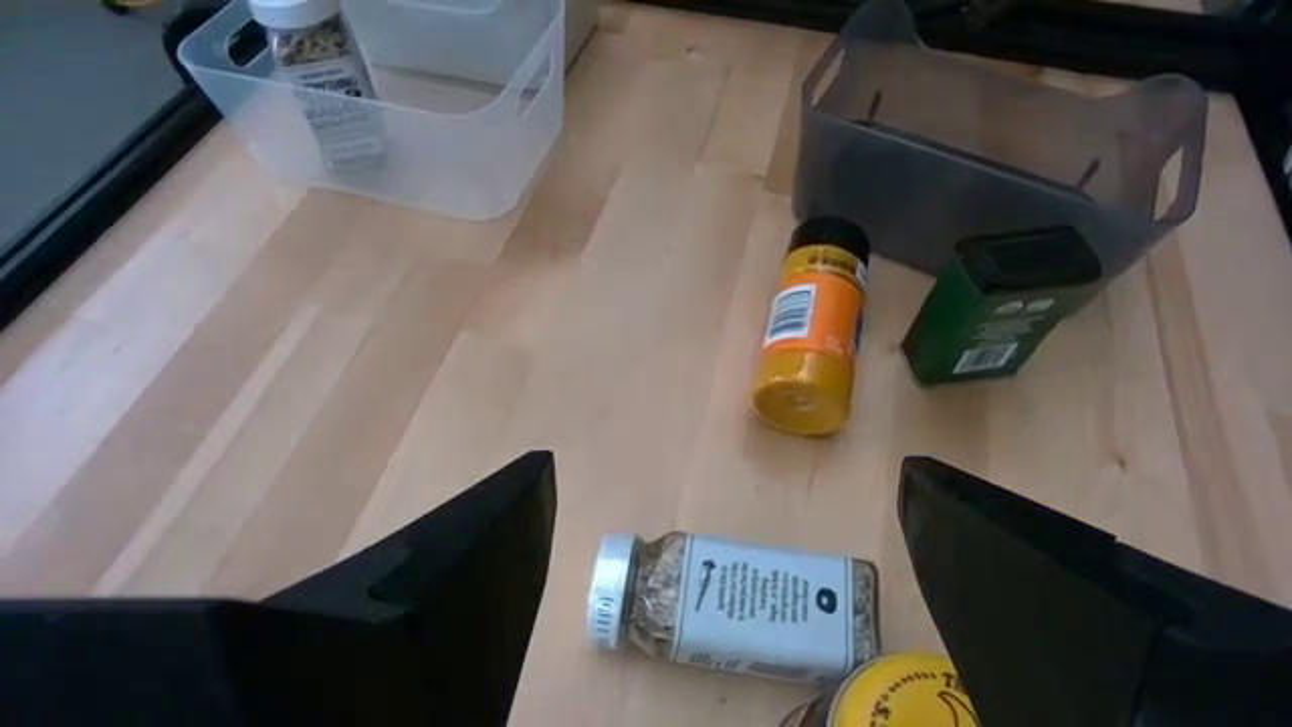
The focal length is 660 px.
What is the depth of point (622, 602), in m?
0.244
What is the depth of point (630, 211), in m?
0.423
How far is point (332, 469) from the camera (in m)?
0.319
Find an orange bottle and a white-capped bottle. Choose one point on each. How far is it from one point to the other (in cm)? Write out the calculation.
Orange bottle: at (808, 352), depth ≈ 30.4 cm
White-capped bottle: at (313, 63), depth ≈ 37.1 cm
Gap across the image ≈ 31.5 cm
Depth gap = 37.1 - 30.4 = 6.7 cm
Distance = sqrt(gap across the image^2 + depth gap^2) = sqrt(31.5^2 + 6.7^2) = 32.2 cm
